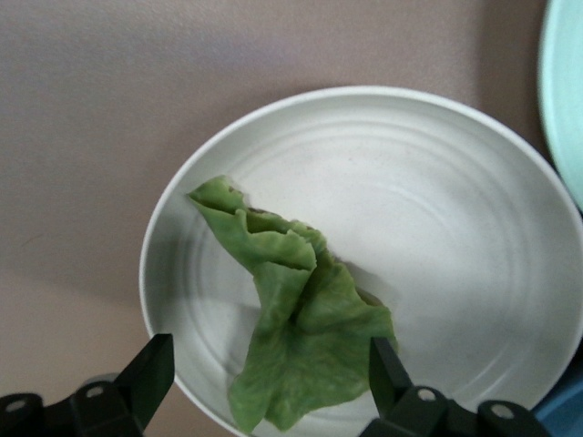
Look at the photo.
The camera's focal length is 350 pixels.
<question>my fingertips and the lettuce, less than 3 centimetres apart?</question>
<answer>Yes</answer>
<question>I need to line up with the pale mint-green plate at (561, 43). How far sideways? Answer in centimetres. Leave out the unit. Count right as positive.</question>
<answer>10.3</answer>
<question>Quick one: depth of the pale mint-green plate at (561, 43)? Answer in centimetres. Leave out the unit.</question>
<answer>12.2</answer>
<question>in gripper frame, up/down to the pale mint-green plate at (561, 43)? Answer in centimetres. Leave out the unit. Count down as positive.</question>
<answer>-12.8</answer>
